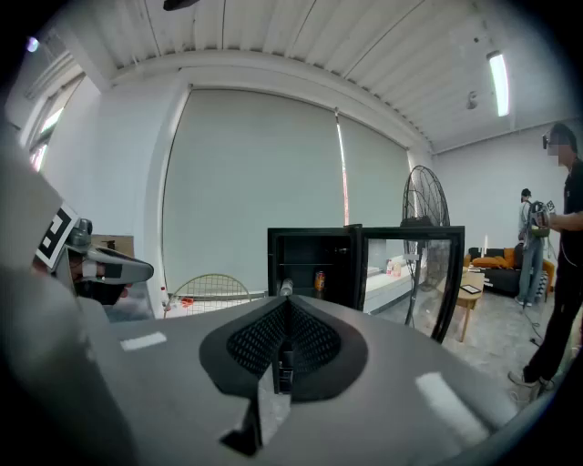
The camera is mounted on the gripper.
Input: Distance from the fridge at (314, 258) to the spot at (244, 247) (centimetres)?
Output: approximately 59.9 centimeters
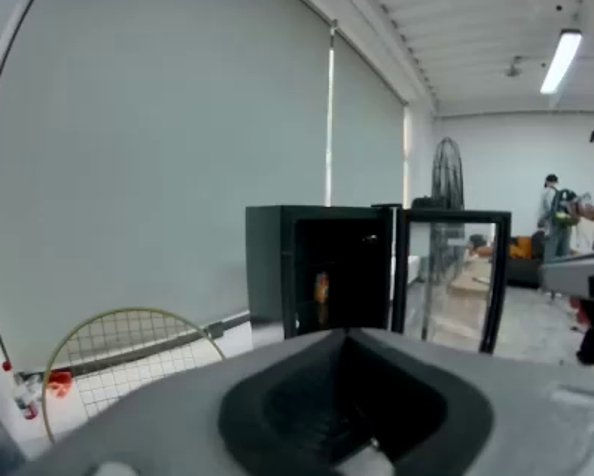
Input: Distance from the spot at (212, 46) to the spot at (185, 95) (centimetres)?
Output: approximately 29.7 centimeters
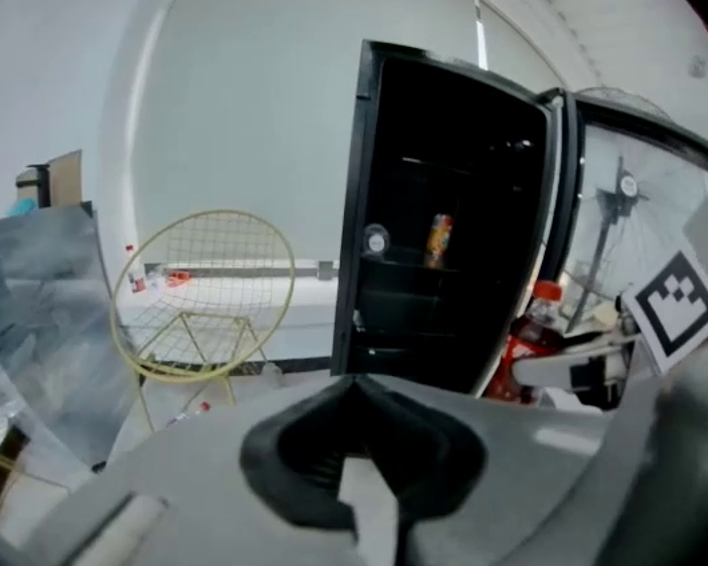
Input: Distance from the spot at (165, 323) to the spot at (312, 236) (centimetres)?
Output: approximately 74.0 centimeters
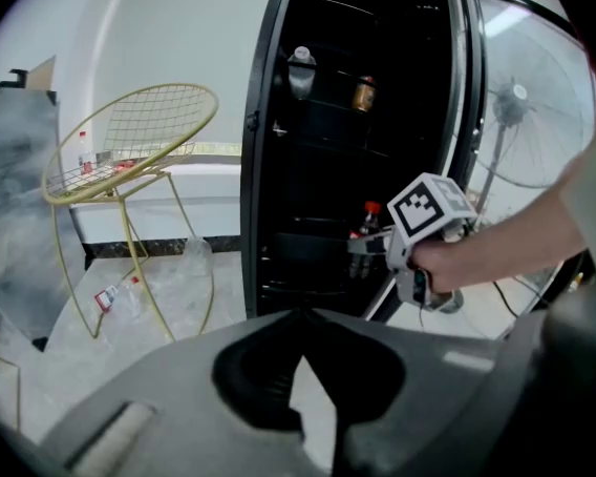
Input: Distance from the spot at (403, 223) to the spot at (165, 245) (centimetres)?
Output: approximately 88.9 centimeters
